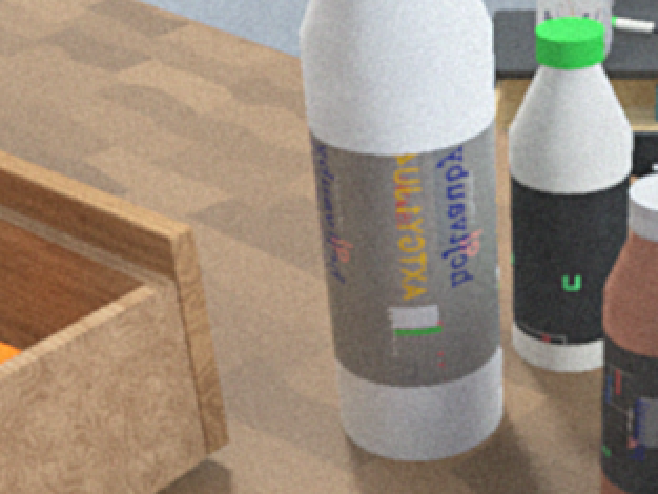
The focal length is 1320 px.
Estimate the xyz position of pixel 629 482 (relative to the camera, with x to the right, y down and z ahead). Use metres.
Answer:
(0.122, 0.095, 0.525)

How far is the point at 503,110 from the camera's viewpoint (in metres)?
1.961

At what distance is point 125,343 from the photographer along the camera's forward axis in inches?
21.00

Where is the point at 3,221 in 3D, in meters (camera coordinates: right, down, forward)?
(-0.145, -0.011, 0.608)

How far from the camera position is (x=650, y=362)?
492mm

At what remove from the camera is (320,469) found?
0.586 m

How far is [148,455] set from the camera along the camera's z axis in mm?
560

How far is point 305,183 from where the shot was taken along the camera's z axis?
0.838 meters

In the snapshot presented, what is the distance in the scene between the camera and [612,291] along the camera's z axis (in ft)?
1.634

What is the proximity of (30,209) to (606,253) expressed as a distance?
26.0 cm

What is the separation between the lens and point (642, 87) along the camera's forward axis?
76.60 inches
